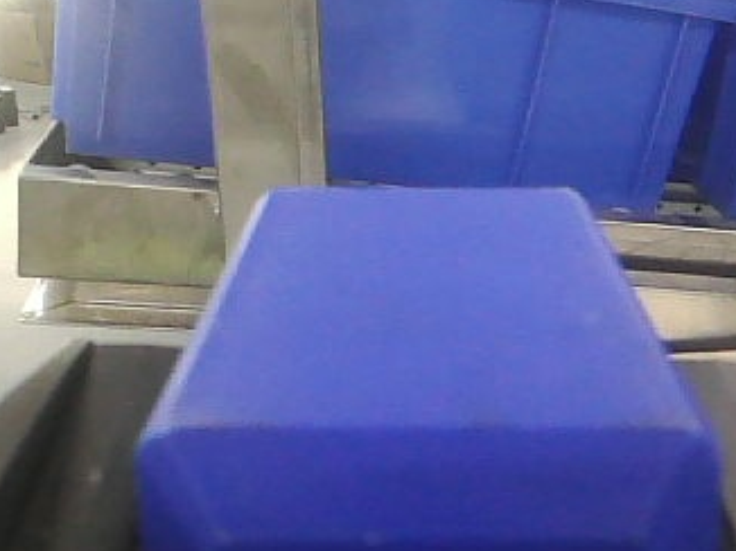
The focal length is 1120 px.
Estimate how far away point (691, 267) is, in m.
0.745
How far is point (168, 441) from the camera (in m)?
0.078
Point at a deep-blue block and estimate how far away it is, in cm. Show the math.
Location: (430, 452)
Endpoints: (141, 484), (719, 484)
Span in the image = 719 − 141 = 578 px
Physical span ≈ 4.1 cm
Depth = focal length × physical span / span in the image = 1120 × 4.1 / 578 = 7.9 cm
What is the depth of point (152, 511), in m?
0.079
